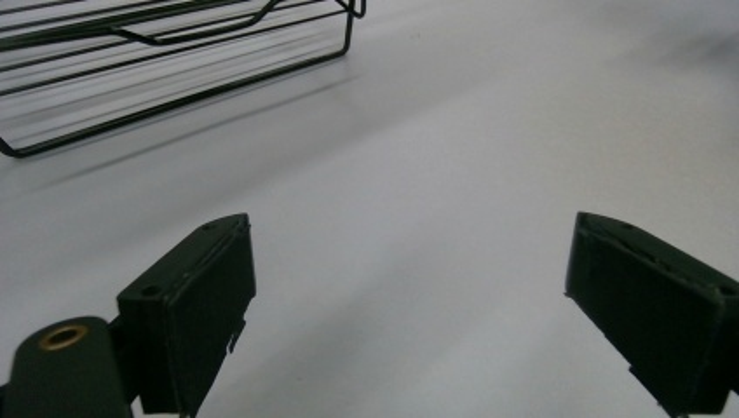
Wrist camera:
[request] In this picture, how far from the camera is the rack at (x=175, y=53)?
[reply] Somewhere near 24.3 centimeters.
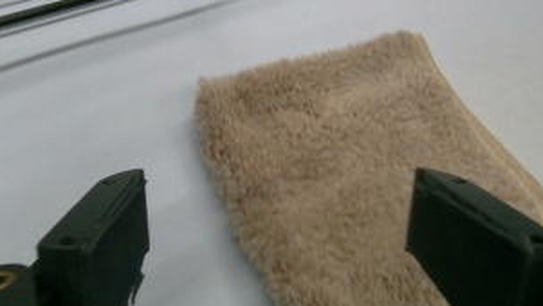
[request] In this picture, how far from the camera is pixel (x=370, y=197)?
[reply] Somewhere near 15.7 centimeters.
